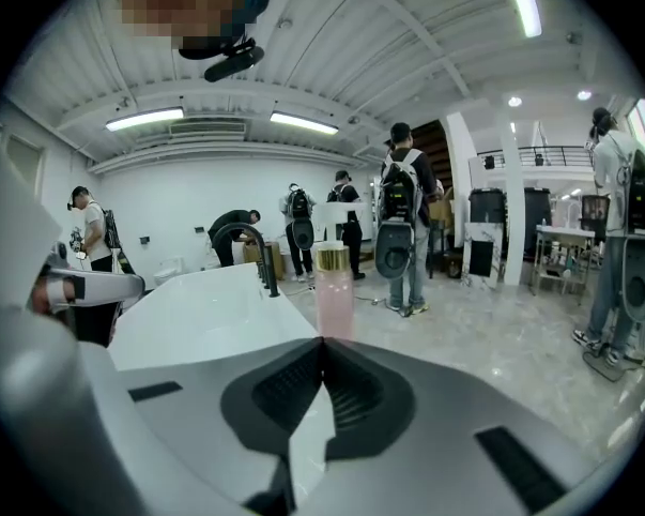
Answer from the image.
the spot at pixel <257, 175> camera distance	3166 mm
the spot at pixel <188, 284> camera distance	1087 mm
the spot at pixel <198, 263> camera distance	2774 mm
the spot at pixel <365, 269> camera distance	3052 mm
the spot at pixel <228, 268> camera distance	1243 mm
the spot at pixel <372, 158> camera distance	3943 mm
